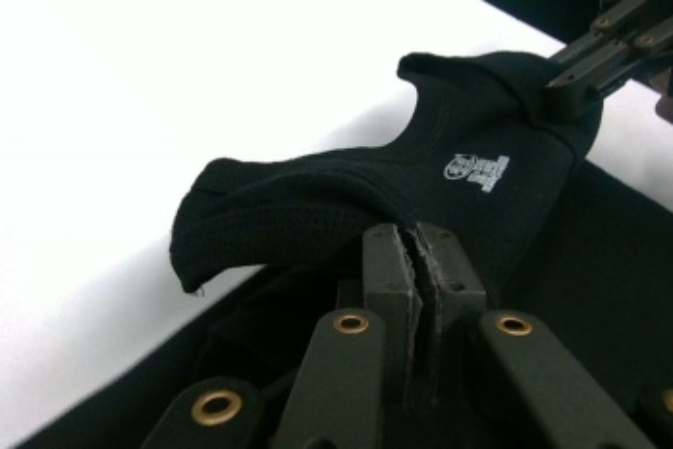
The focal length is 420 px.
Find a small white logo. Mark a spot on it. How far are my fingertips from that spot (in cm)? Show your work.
Where the fingertips would meet: pixel (403, 259), depth ≈ 11.4 cm
Small white logo: pixel (479, 172), depth ≈ 17.1 cm
Ahead = object depth - fingertip depth = 17.1 - 11.4 = 5.7 cm
Right of the fingertips ≈ 3.6 cm
Down from the fingertips ≈ -3.2 cm
Total distance = √(ahead² + right² + down²) = √(5.7² + 3.6² + (-3.2)²) = 7.5 cm
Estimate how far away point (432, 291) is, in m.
0.08
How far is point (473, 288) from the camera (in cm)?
8.1
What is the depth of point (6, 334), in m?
0.15
